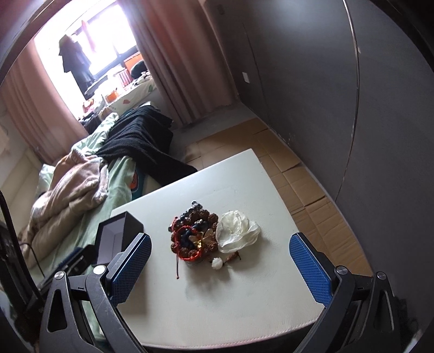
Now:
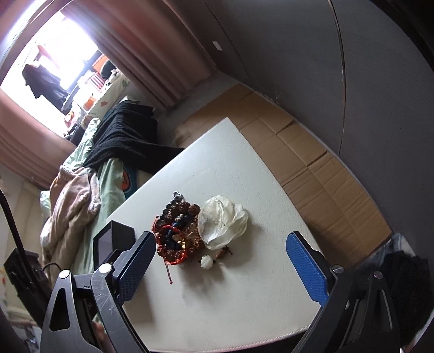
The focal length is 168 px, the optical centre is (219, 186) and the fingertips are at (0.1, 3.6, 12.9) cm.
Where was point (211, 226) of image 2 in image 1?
[226, 233]
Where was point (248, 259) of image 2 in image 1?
[254, 265]
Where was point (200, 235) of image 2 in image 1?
[216, 239]
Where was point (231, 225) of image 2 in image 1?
[245, 235]
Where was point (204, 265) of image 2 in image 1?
[215, 265]
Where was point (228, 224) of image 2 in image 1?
[242, 233]
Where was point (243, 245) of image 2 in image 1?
[251, 254]
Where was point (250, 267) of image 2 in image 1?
[256, 272]
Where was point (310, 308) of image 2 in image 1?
[312, 309]
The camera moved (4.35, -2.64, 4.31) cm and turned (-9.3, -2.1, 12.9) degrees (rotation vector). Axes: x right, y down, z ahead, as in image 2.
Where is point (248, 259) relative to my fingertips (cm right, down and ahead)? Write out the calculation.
In image 1: (254, 265)
Lens distortion: small
Without the rotation = (254, 265) rotated by (9.3, 2.1, -12.9) degrees = (271, 225)
Shift in y = 225 - 259 = -34 px
Pixels from centre = 225 - 186 = 39 px
Depth = (focal length * move down - pixels from centre * move ahead) / shift = (168 * (-2.64) - 39 * 4.31) / (-34) = (-443.52 - 168.09) / (-34) = -611.61 / (-34) = 18.0 cm
Right of the camera ≈ 3.3 cm
Down from the camera ≈ 8.5 cm
From the fingertips = (right, down, depth) - fingertips = (3.3, 8.5, 18.0) - (0.1, 3.6, 12.9) = (3.2, 4.9, 5.1) cm
Would the fingertips close on that exact spot? no
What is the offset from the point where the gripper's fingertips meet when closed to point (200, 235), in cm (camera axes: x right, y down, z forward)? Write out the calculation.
In image 1: (216, 239)
Lens distortion: small
Without the rotation = (216, 239) rotated by (9.3, 2.1, -12.9) degrees = (231, 209)
Shift in x = 231 - 200 = 31 px
Pixels from centre = 231 - 219 = 12 px
Depth = (focal length * move right - pixels from centre * move ahead) / shift = (168 * 4.35 - 12 * 4.31) / 31 = (730.8 - 51.72) / 31 = 679.08 / 31 = 21.9 cm
Right of the camera ≈ -2.6 cm
Down from the camera ≈ 6.6 cm
From the fingertips = (right, down, depth) - fingertips = (-2.6, 6.6, 21.9) - (0.1, 3.6, 12.9) = (-2.7, 3.0, 9.0) cm
Would the fingertips close on that exact spot? no
